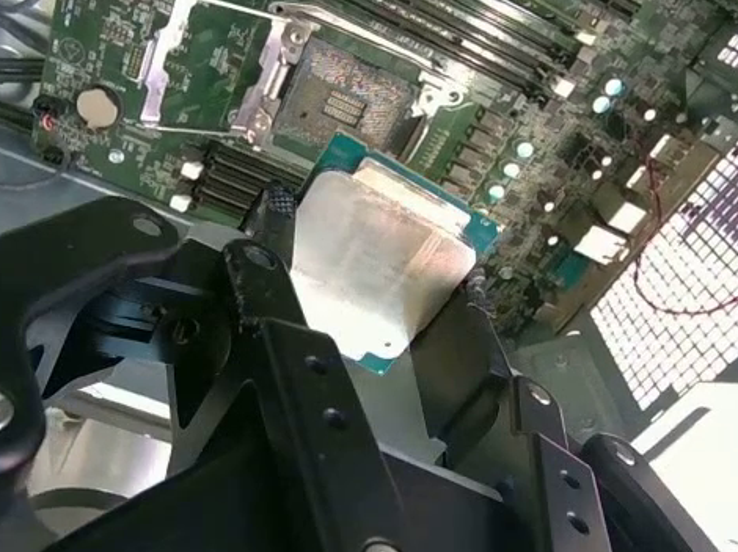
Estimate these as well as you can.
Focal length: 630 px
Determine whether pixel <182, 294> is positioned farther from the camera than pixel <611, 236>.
no
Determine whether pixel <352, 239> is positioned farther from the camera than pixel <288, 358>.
yes
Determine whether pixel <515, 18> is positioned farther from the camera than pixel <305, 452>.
yes
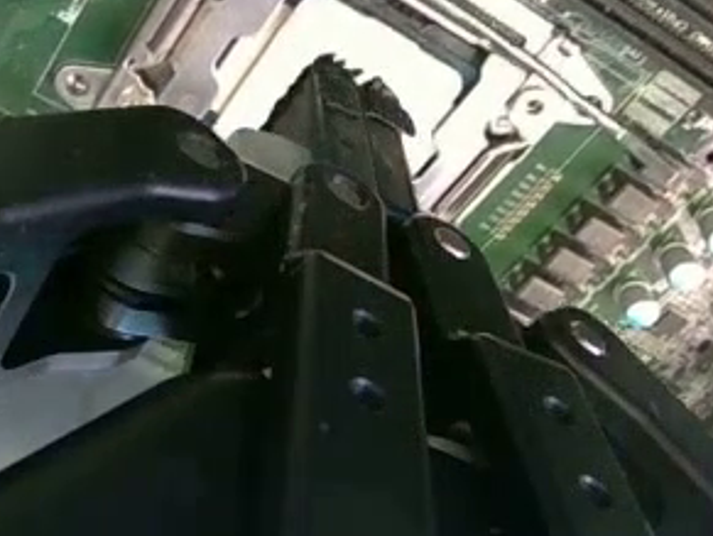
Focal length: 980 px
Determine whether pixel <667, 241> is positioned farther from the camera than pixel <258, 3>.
yes
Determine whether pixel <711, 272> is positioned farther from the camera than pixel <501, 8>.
yes
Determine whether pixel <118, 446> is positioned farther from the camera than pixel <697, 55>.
no
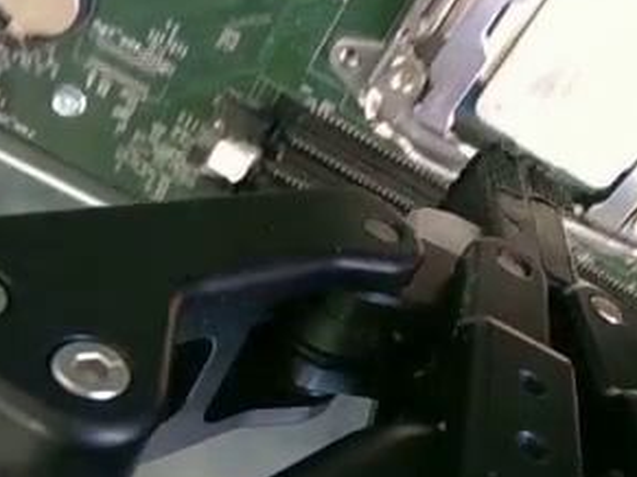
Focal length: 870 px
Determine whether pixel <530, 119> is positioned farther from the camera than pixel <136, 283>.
yes
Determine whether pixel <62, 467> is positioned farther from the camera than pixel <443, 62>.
no
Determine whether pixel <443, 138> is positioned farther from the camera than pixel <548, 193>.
yes
